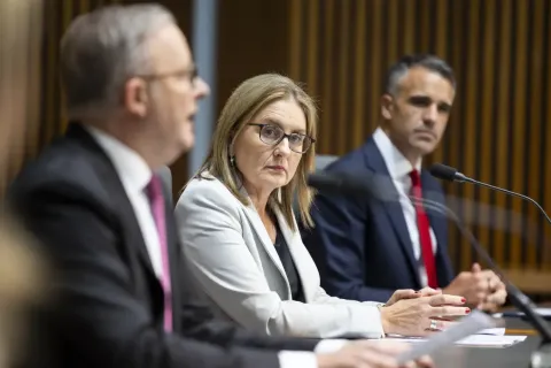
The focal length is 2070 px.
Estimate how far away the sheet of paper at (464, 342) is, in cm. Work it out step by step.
Endpoints: (391, 339), (523, 341)
Physical span ≈ 34.2 cm
Span in pixels = √((523 − 391)² + (341 − 339)²) = 132 px
Depth = focal length × physical span ÷ span in pixels = 2070 × 34.2 ÷ 132 = 536.3 cm
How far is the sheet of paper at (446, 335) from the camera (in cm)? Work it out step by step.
Endpoints: (396, 358), (491, 316)
Physical span ≈ 16.9 cm
Span in pixels = √((491 − 396)² + (358 − 316)²) = 104 px
Depth = focal length × physical span ÷ span in pixels = 2070 × 16.9 ÷ 104 = 336.4 cm
